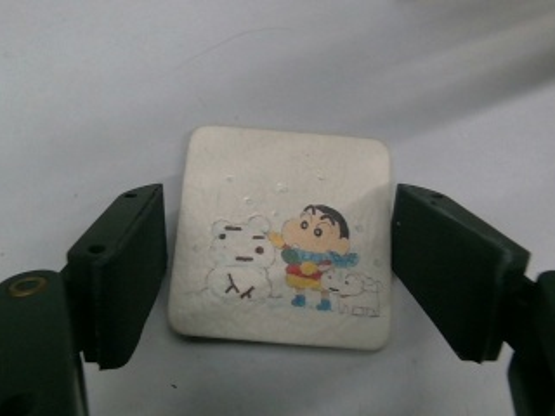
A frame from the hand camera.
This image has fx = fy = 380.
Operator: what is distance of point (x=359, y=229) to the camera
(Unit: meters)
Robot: 0.090m.
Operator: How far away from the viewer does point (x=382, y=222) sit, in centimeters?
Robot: 9.1cm.
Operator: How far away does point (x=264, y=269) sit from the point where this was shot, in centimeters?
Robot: 8.6cm.
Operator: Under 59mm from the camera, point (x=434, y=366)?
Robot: Nope.
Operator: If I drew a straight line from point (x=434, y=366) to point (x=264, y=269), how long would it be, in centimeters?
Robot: 5.9cm.
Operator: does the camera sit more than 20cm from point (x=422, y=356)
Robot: Nope.
